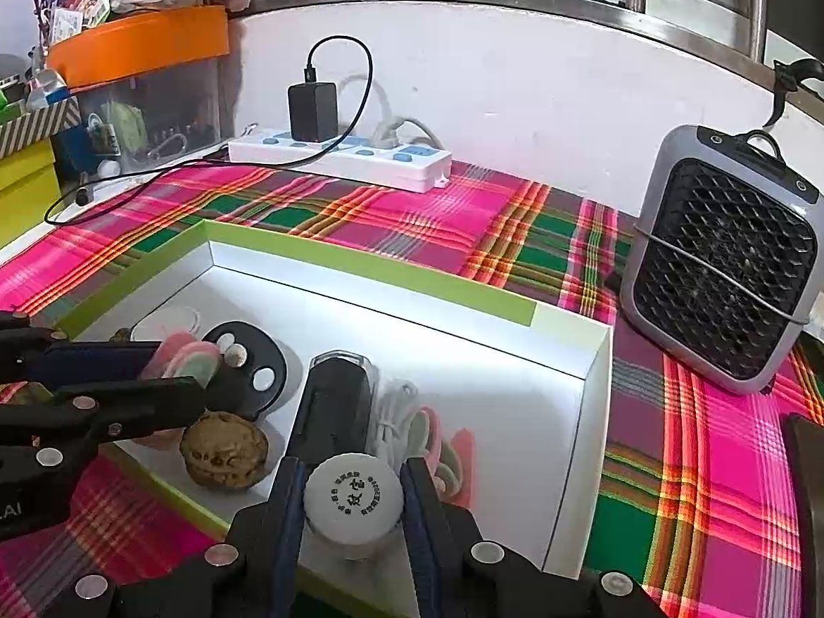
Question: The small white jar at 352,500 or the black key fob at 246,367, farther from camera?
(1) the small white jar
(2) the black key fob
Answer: 2

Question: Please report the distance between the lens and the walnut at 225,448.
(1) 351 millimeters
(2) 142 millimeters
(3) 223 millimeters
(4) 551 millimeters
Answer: 2

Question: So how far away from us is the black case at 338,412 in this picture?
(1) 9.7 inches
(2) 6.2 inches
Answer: 2

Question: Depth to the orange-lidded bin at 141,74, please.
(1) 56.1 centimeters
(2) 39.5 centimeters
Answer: 2

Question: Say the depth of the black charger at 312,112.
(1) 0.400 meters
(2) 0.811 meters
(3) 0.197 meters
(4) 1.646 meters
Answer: 1

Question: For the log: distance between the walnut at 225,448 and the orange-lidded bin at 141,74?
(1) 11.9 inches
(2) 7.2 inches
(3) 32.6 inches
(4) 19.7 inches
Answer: 4

